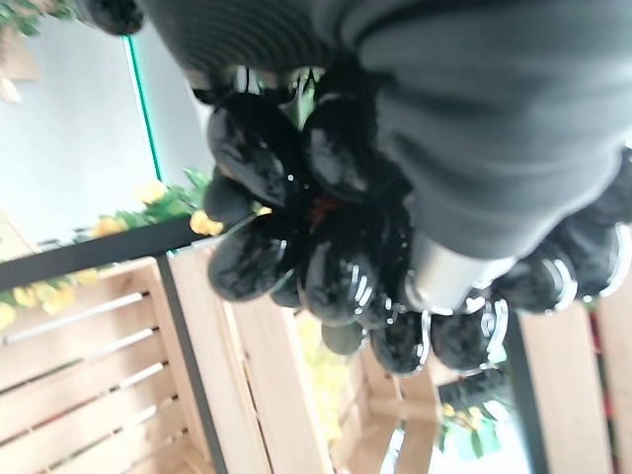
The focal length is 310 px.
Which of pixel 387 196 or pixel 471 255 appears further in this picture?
pixel 387 196

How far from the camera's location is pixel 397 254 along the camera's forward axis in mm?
87

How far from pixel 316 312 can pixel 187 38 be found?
0.070 m

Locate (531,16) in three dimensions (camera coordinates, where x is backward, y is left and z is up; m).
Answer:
(-0.035, -0.024, 0.027)

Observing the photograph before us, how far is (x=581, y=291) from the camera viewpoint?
0.287 feet

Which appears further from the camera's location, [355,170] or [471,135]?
[355,170]

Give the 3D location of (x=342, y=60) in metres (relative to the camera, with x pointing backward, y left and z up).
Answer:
(-0.068, -0.004, 0.042)

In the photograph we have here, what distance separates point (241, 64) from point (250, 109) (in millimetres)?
11

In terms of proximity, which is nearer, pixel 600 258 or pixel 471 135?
pixel 471 135

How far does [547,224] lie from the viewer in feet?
0.176

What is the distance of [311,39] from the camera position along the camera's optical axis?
2.38 inches

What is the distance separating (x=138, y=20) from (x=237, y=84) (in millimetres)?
38

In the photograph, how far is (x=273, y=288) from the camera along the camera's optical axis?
9.2cm

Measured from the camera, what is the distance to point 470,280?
0.068 meters

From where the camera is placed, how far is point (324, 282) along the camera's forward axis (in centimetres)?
8.0

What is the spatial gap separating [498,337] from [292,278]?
0.065m

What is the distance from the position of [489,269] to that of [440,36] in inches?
1.70

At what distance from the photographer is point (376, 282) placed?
0.082 m

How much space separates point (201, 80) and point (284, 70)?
0.087ft

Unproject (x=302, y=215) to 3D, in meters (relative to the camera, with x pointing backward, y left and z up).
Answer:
(-0.091, 0.006, 0.011)

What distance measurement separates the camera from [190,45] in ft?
0.224
